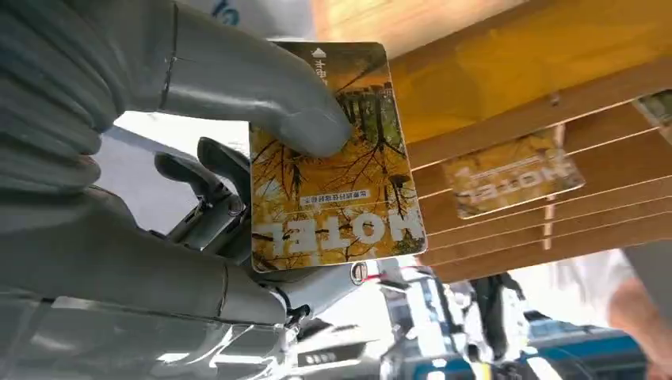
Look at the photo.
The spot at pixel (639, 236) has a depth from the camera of 23 cm.
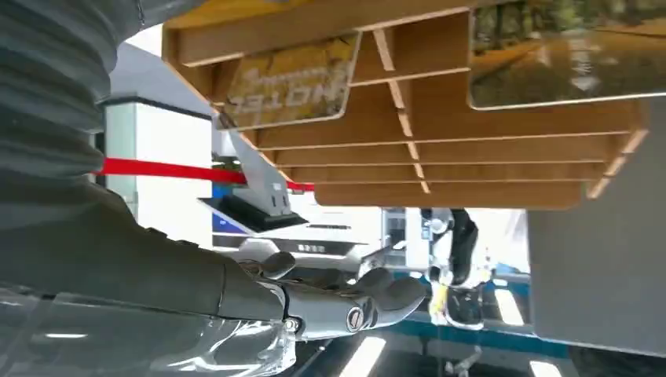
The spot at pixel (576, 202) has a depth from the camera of 21 cm.
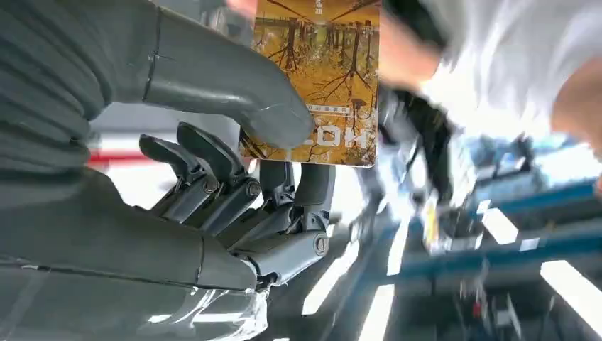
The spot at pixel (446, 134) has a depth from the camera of 171 cm.
